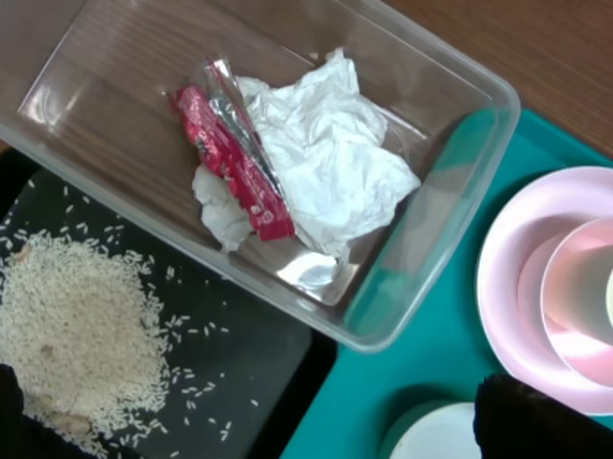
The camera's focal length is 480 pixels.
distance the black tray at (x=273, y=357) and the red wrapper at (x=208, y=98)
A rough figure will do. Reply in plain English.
roughly 196 millimetres
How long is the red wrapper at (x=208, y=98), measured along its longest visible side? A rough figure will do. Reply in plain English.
Around 122 millimetres long.
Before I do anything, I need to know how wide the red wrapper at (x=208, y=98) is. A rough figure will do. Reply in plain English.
I'd estimate 39 millimetres.
